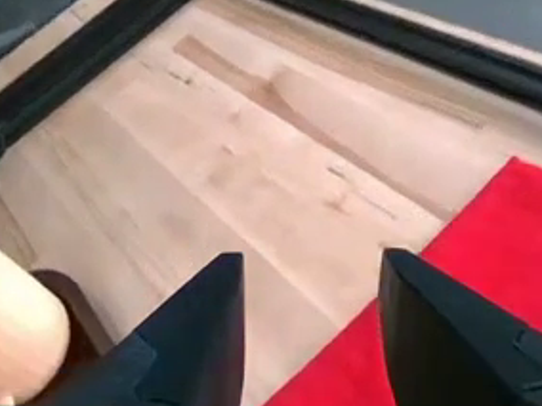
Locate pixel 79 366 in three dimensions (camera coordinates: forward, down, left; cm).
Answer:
(39.3, 10.4, 12.2)

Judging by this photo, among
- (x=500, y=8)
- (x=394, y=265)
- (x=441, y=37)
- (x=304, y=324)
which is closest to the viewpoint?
(x=394, y=265)

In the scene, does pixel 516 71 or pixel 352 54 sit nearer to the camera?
pixel 516 71

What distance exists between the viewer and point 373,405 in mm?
310

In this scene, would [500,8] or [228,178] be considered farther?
[500,8]

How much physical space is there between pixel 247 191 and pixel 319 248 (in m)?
0.080

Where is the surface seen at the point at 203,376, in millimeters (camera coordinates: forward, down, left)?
(67, 18, 7)

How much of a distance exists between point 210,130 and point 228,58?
0.091 meters

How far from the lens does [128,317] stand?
0.413 m

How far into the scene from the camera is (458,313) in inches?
3.10

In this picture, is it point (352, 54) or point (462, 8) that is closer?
point (352, 54)

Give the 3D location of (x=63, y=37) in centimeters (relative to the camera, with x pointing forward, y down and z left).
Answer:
(69.2, -19.1, 23.9)

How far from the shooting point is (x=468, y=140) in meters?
0.393

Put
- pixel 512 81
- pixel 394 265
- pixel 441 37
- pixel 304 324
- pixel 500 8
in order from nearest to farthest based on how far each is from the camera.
pixel 394 265 < pixel 304 324 < pixel 512 81 < pixel 441 37 < pixel 500 8

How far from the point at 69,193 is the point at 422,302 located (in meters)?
0.478

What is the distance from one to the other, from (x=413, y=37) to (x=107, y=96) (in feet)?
0.976

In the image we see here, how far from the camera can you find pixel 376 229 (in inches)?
14.93

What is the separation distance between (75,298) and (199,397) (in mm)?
369

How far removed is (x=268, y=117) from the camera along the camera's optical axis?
0.481m

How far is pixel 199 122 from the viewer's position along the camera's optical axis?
1.673 ft

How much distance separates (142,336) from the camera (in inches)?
2.89

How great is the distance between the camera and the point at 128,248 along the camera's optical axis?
45.2cm

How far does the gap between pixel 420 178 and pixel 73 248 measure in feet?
0.872
